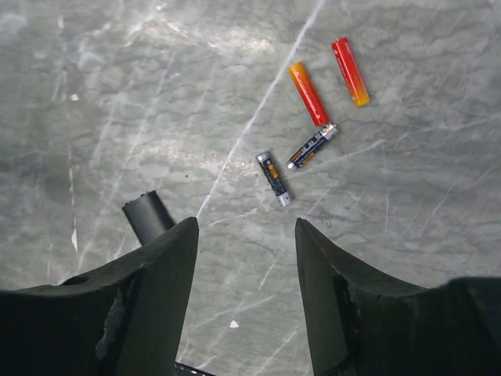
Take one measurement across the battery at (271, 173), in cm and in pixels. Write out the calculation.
Physical size ≈ 4.2 cm
Endpoints: (262, 154), (287, 204)
Apparent size = √((287 - 262)² + (204 - 154)²) = 56 px
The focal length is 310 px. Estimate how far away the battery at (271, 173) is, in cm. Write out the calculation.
Depth = focal length · physical size / apparent size = 310 · 4.2 / 56 = 23.2 cm
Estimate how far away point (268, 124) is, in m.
0.223
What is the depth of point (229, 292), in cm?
27.7
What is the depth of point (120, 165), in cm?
26.5
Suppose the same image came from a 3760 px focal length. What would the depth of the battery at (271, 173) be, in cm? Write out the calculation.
Depth = focal length · physical size / apparent size = 3760 · 4.2 / 56 = 282.0 cm
